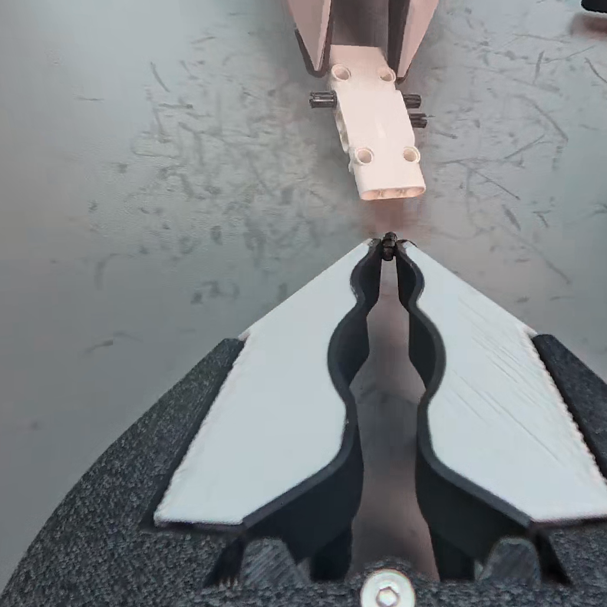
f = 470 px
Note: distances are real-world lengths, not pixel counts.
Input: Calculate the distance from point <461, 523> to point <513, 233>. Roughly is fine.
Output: 12 cm
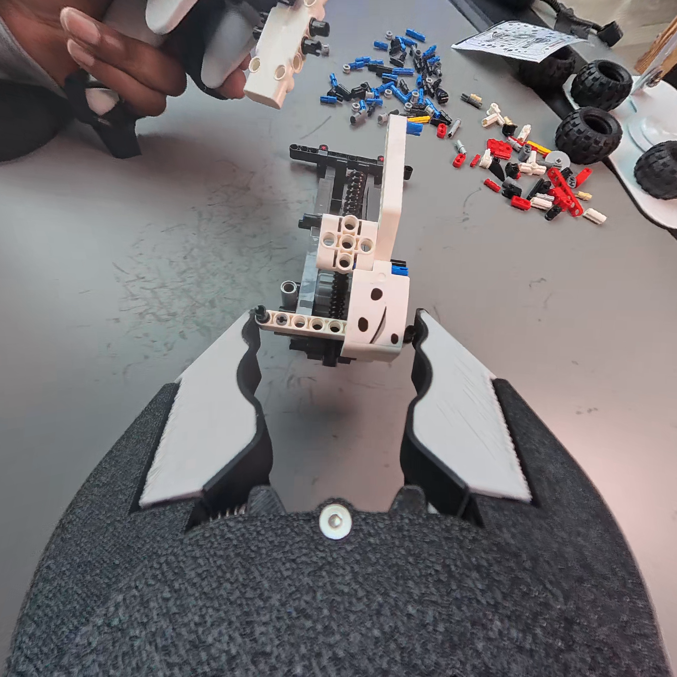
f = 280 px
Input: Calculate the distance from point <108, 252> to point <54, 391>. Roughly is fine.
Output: 9 cm
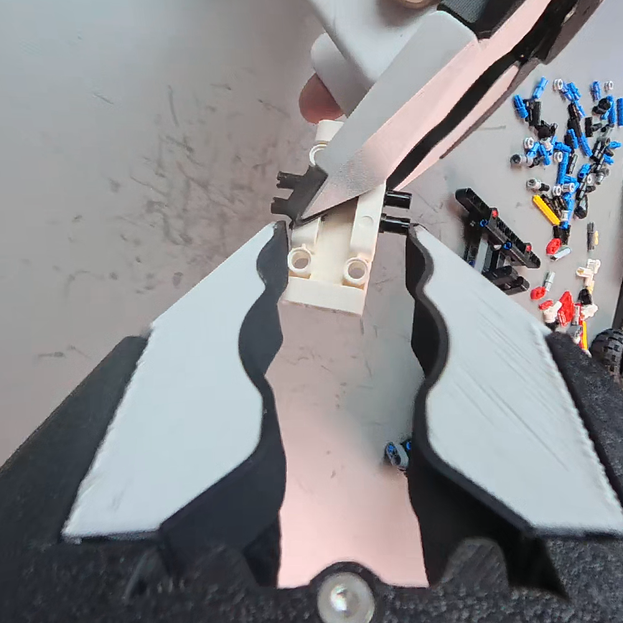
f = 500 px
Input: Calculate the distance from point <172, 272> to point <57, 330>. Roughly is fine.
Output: 4 cm
